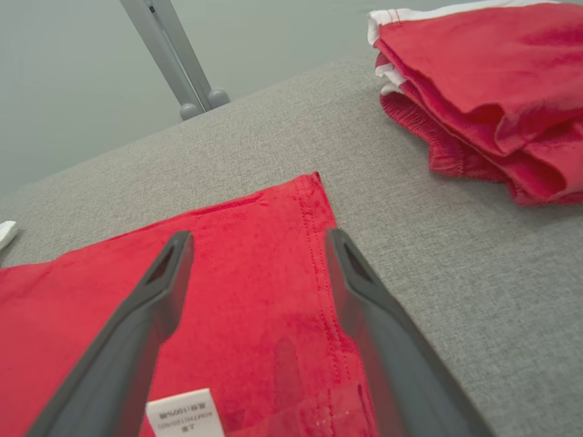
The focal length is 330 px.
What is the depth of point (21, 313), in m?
0.23
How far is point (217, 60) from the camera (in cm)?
58.9
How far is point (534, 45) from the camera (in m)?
0.20
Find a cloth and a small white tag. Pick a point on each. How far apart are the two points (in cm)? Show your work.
Cloth: pixel (513, 75), depth: about 18.0 cm
Small white tag: pixel (182, 414), depth: about 12.8 cm
Gap in the image plane: about 23.6 cm
Depth gap = 18.0 - 12.8 = 5.2 cm
Distance = sqrt(gap in the image plane^2 + depth gap^2) = sqrt(23.6^2 + 5.2^2) = 24.2 cm
